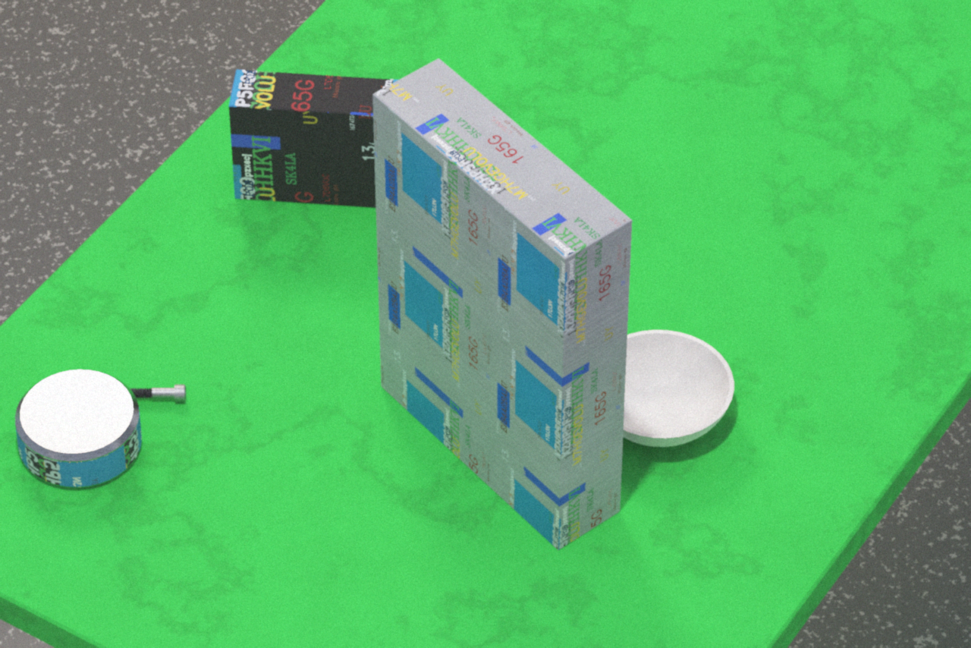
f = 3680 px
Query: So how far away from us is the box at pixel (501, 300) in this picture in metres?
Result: 2.37 metres
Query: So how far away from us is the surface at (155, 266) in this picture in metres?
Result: 2.66 metres
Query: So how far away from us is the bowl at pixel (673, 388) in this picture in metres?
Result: 2.57 metres
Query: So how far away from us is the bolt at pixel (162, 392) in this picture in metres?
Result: 2.56 metres
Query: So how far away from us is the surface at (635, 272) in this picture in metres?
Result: 2.66 metres
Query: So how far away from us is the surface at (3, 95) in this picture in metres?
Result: 3.90 metres
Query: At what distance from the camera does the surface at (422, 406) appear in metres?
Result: 2.54 metres
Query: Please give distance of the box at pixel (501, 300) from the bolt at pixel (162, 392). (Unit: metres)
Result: 0.31 metres
